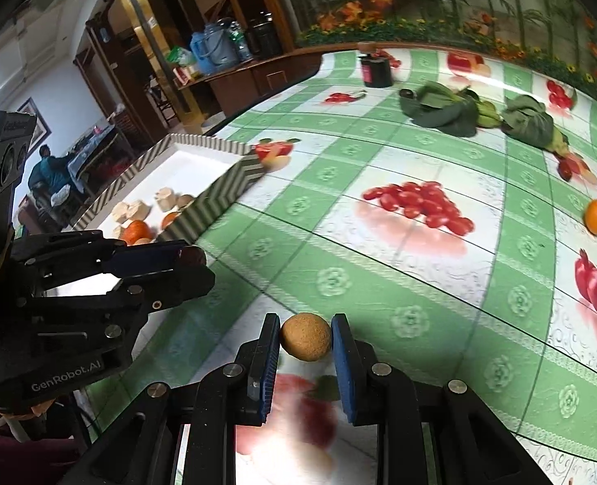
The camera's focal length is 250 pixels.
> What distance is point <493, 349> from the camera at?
I'd say 4.2 inches.
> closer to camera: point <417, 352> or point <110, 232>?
Point <417, 352>, I think.
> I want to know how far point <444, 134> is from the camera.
It's about 9.7 inches away.
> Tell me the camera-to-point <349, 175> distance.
Looks like 9.1 inches.
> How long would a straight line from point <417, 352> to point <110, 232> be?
Somewhere around 15.4 inches.
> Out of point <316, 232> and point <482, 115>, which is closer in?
Point <316, 232> is closer to the camera.
